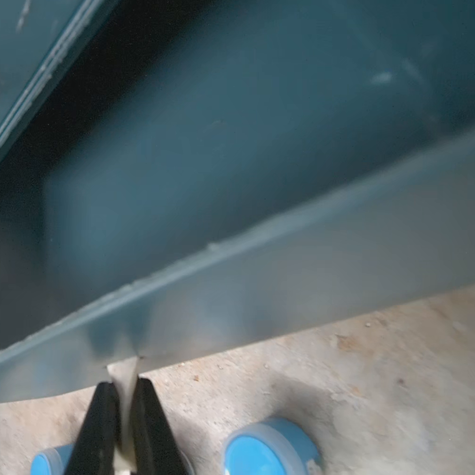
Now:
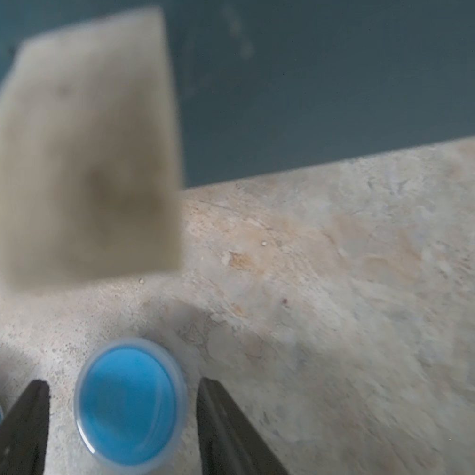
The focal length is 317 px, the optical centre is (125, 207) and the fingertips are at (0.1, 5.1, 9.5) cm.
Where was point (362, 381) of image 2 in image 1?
out of view
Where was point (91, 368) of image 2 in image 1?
[227, 450]
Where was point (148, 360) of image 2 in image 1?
[263, 447]
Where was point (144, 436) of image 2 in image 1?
out of view
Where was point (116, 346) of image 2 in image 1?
[242, 433]
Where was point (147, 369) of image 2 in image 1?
[264, 454]
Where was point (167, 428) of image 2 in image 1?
out of view
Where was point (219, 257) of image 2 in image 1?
[327, 340]
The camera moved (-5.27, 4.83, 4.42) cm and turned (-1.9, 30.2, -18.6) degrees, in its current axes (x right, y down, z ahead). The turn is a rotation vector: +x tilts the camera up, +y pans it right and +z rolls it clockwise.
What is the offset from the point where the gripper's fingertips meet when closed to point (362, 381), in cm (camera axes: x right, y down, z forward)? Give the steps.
Same point in image 1: out of view, so can't triangulate
Estimated depth ≈ 10.9 cm
Right of the camera ≈ 8.2 cm
Down from the camera ≈ 5.6 cm
Offset = (right, down, depth) - fingertips = (8.2, 5.6, 10.9) - (0.1, 5.1, 9.5) = (8.1, 0.5, 1.4) cm
Is that point where the fingertips would close? no
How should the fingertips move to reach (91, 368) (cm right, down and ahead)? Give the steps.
Same point in image 1: (227, 450)
Lens distortion: small
Without the rotation = (227, 450) rotated by (1.9, -30.2, 18.6) degrees = (-25, 435)
Parallax in x = -25 - 91 = -116 px
Pixels from centre = -25 - 125 = -150 px
Depth = (focal length × move right - pixels from centre × move ahead) / parallax = (317 × (-5.27) - (-150) × 4.42) / (-116) = (-1670.59 - (-663)) / (-116) = -1007.59 / (-116) = 8.7 cm
Right of the camera ≈ -0.9 cm
Down from the camera ≈ 4.1 cm
Offset = (right, down, depth) - fingertips = (-0.9, 4.1, 8.7) - (0.1, 5.1, 9.5) = (-1.0, -1.0, -0.8) cm
Is that point where the fingertips would close? maybe
